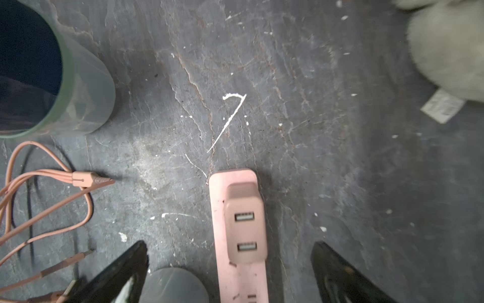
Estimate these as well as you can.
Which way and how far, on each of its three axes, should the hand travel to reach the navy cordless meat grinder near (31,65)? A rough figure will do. left: 5 inches, up: 3 inches and forward: 2 inches
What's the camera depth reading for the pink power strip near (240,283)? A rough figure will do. 6 inches
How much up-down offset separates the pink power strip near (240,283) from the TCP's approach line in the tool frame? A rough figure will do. down: 3 inches
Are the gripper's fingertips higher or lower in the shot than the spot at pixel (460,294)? higher
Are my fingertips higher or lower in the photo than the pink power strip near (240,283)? higher
